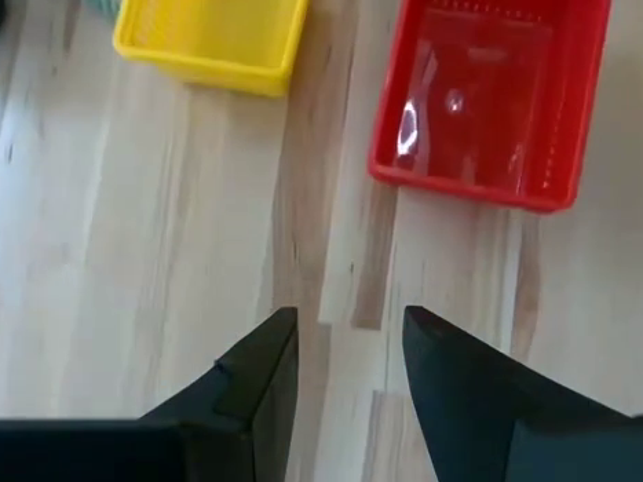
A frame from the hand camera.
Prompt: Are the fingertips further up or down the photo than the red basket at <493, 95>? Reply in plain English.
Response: In the photo, the fingertips appear further down.

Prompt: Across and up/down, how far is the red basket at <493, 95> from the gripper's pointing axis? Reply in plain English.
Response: Go 117 mm right and 52 mm up.

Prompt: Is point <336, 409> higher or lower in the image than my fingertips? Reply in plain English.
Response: In the image, point <336, 409> appears lower than the fingertips.

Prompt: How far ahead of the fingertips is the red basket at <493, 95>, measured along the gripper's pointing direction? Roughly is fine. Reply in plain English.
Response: Approximately 244 mm.

